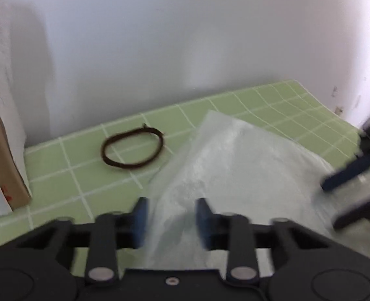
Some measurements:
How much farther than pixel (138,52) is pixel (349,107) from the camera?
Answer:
50.1 centimeters
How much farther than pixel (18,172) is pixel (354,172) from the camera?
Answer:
3.6 centimeters
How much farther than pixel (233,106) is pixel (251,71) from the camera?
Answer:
5.2 centimeters
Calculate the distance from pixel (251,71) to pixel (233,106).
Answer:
9.4 centimeters
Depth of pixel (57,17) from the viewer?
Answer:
17.3 centimeters
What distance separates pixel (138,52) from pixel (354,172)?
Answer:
24.6 centimeters
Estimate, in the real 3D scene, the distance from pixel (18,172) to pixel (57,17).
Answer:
13.9 centimeters
